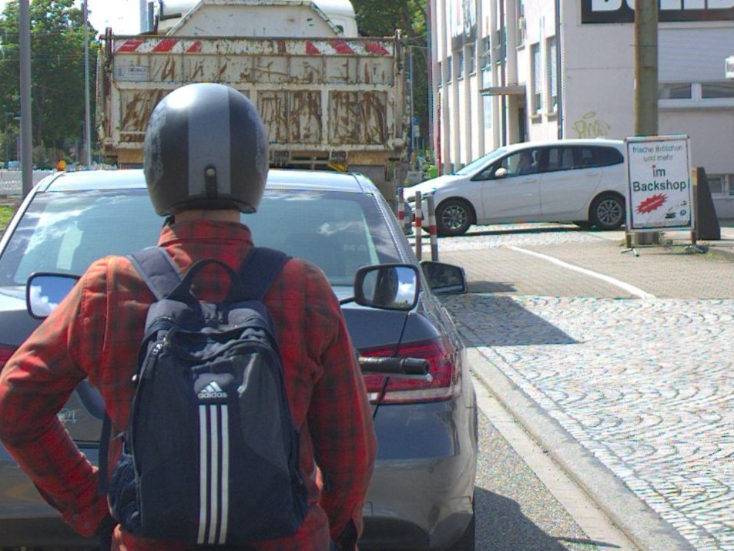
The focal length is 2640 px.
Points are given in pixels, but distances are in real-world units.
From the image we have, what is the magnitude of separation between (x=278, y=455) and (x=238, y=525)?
138 millimetres

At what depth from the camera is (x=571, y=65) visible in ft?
173

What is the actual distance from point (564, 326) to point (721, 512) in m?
11.1

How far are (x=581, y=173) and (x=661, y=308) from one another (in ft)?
75.5

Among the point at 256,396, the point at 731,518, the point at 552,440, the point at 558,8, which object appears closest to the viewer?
the point at 256,396

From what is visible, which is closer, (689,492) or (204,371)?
(204,371)

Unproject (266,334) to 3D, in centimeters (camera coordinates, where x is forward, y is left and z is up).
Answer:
(473, 18, -10)

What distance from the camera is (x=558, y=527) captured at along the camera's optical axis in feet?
36.1

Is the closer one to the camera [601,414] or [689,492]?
[689,492]

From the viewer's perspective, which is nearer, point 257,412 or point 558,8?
point 257,412

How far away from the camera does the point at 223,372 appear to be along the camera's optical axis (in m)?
4.69

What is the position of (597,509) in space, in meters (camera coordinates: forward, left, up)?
(11.69, -1.02, -1.02)

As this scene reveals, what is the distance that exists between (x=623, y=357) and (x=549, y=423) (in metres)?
4.10

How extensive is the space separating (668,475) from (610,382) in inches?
188

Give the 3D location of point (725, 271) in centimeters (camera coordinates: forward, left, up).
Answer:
(2909, -394, 5)

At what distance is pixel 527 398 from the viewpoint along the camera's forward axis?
16288 millimetres

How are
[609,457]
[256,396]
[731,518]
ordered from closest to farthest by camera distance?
[256,396]
[731,518]
[609,457]

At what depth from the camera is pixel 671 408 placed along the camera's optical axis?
15290 millimetres

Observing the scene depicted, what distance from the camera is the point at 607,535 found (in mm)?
10845

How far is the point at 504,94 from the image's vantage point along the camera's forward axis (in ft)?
223

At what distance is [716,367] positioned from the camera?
700 inches

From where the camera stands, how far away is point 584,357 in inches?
751

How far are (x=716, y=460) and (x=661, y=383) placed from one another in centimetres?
399
